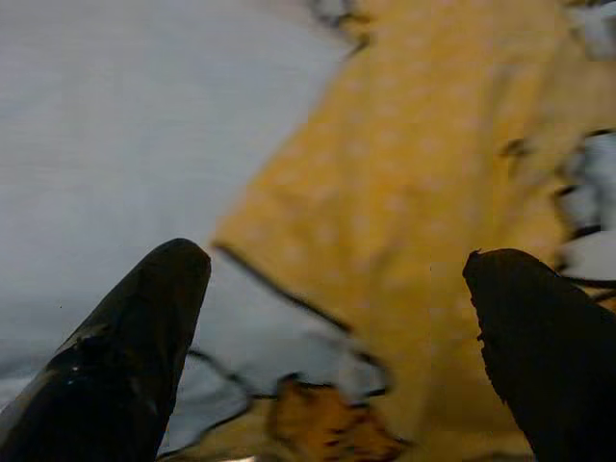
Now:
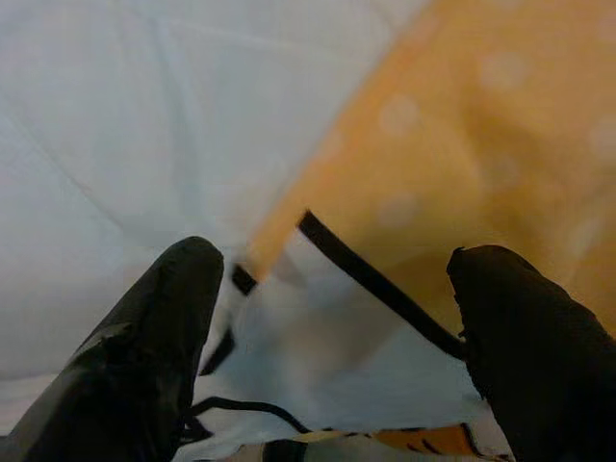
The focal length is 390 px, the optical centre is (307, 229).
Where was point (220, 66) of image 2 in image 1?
[196, 182]
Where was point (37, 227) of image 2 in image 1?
[107, 253]
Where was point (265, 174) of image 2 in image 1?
[214, 224]
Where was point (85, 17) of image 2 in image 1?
[141, 167]
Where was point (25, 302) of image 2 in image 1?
[95, 291]
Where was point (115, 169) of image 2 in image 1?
[146, 226]
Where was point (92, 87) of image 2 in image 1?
[141, 193]
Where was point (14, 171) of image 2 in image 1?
[102, 228]
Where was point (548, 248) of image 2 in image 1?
[326, 238]
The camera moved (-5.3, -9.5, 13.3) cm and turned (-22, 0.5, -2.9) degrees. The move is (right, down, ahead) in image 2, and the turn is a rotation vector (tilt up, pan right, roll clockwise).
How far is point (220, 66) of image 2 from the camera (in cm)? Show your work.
In image 1: (196, 182)
Lens distortion: small
With the camera's turn undone = (196, 182) rotated by (22, -0.5, 2.9) degrees = (184, 7)
Shift in y = 7 - 66 = -59 px
Pixels from centre = 7 - 229 = -222 px
Depth = (focal length * move down - pixels from centre * move ahead) / shift = (390 * (-9.5) - (-222) * 13.3) / (-59) = (-3705 - (-2952.6)) / (-59) = -752.4 / (-59) = 12.8 cm
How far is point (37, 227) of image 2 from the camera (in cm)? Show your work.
In image 1: (107, 253)
Lens distortion: small
With the camera's turn undone = (107, 253) rotated by (22, -0.5, 2.9) degrees = (94, 87)
Shift in y = 87 - 227 = -140 px
Pixels from centre = 87 - 229 = -142 px
Depth = (focal length * move down - pixels from centre * move ahead) / shift = (390 * (-9.5) - (-142) * 13.3) / (-140) = (-3705 - (-1888.6)) / (-140) = -1816.4 / (-140) = 13.0 cm
